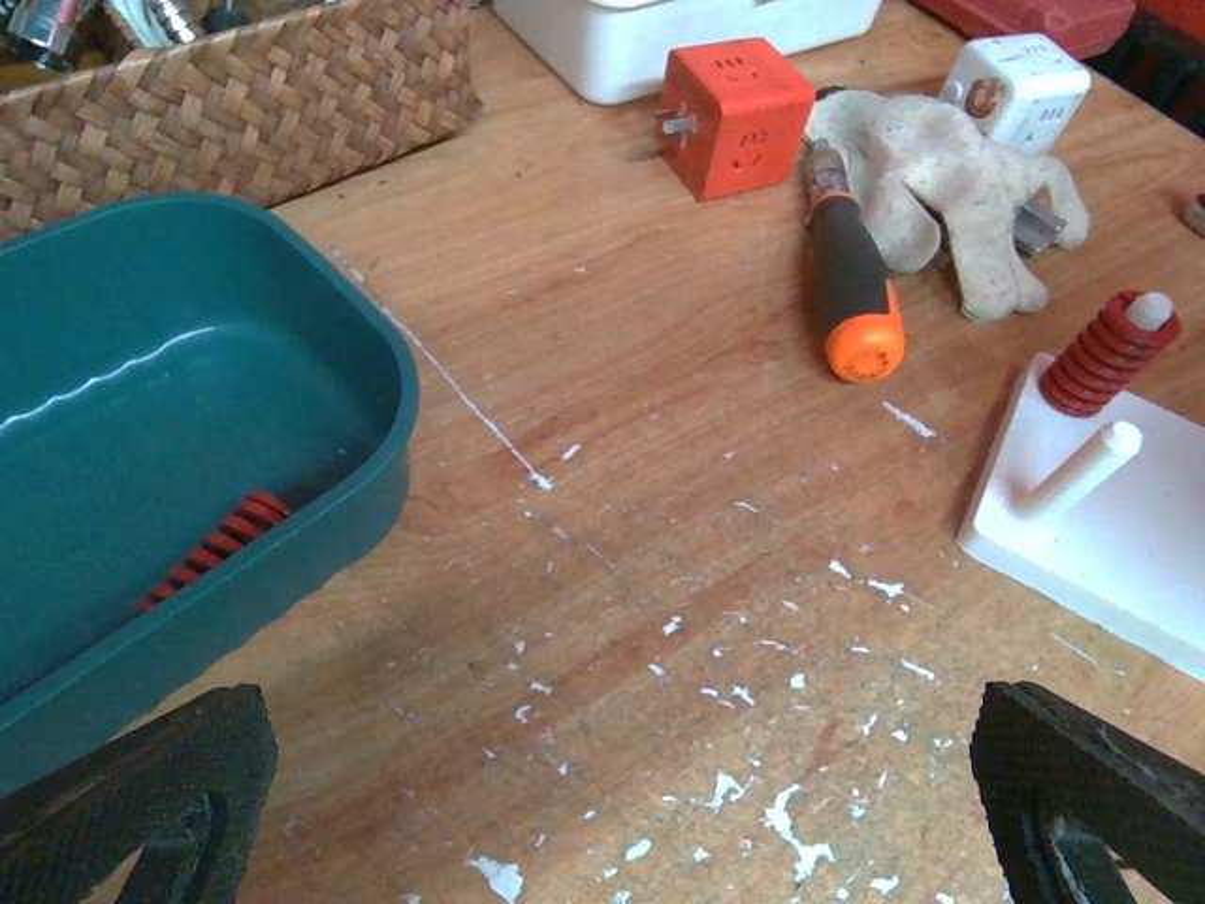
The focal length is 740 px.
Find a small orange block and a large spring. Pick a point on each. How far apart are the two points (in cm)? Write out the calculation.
Small orange block: pixel (739, 102), depth ~ 36.8 cm
Large spring: pixel (1123, 339), depth ~ 29.6 cm
Offset in the image plane ~ 19.5 cm
Depth offset = 36.8 - 29.6 = 7.2 cm
Straight-line distance = sqrt(offset in the image plane**2 + depth offset**2) = sqrt(19.5**2 + 7.2**2) = 20.8 cm
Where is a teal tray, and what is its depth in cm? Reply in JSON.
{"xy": [194, 366], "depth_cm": 31.0}
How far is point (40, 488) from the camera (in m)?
0.273
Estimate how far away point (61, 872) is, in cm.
6.2
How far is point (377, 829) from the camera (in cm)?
22.7
